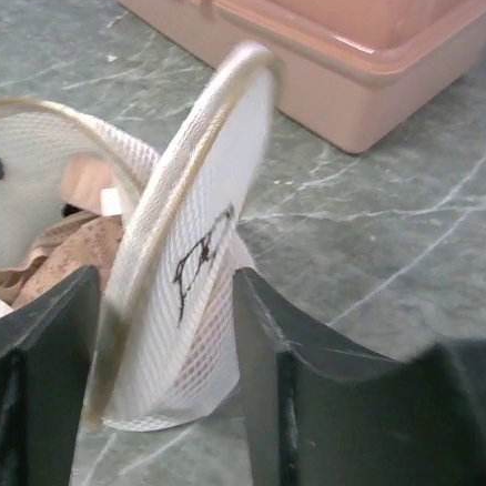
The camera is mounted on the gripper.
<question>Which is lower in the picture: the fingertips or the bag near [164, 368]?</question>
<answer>the bag near [164, 368]</answer>
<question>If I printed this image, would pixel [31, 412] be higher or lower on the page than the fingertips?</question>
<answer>lower</answer>
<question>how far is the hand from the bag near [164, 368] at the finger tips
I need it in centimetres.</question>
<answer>3.2cm</answer>
